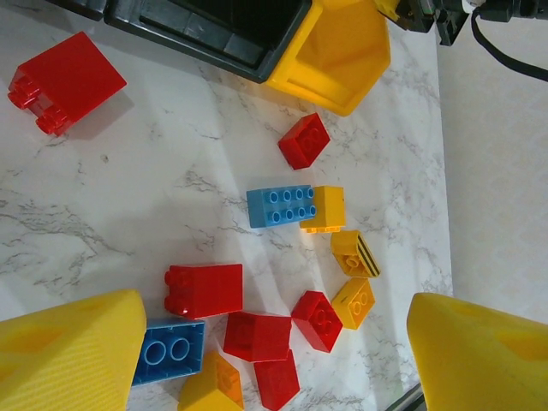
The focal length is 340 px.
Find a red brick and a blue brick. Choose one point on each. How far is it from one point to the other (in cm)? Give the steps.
Red brick: at (64, 81), depth ≈ 16.2 cm
Blue brick: at (280, 205), depth ≈ 28.1 cm
Gap in the image plane ≈ 12.4 cm
Depth gap = 28.1 − 16.2 = 11.9 cm
Distance = √(gap in the image plane² + depth gap²) = √(12.4² + 11.9²) = 17.2 cm
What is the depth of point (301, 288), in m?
0.320
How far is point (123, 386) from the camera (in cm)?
8.5
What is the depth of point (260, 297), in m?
0.282
